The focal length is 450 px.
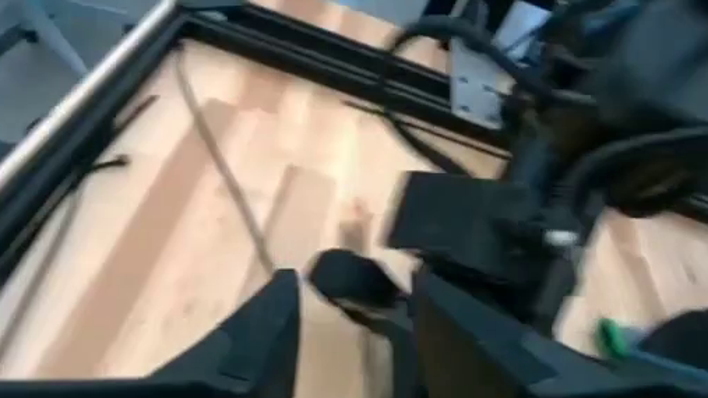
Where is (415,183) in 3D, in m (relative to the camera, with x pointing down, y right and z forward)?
(-0.006, 0.024, 0.186)

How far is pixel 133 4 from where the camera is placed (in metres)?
1.839

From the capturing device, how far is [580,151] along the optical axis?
200mm

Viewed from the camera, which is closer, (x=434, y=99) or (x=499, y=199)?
(x=499, y=199)

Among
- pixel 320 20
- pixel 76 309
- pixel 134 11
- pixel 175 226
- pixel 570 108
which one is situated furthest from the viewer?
pixel 134 11

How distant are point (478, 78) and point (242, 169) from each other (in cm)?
30.4

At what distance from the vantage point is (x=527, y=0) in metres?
0.767

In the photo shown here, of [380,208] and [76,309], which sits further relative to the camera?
[380,208]

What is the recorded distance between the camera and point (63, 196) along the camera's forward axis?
29.0 centimetres

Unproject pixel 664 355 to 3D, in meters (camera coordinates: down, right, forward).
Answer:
(0.119, 0.235, 0.355)

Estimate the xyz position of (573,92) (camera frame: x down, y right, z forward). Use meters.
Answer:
(-0.045, 0.093, 0.200)

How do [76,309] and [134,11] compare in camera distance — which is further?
[134,11]

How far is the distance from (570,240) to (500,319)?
0.410ft

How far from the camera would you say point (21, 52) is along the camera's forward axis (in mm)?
1493

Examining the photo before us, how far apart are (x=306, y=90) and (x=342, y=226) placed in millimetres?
167

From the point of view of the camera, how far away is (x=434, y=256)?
17.4cm

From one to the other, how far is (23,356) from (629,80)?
1.004 feet

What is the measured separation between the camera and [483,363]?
72mm

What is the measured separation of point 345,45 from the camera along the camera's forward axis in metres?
0.496

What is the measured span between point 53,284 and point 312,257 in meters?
0.164

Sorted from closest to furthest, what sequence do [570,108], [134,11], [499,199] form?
[499,199] → [570,108] → [134,11]

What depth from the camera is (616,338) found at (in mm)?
351

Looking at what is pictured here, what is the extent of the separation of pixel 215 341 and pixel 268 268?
24.5 cm
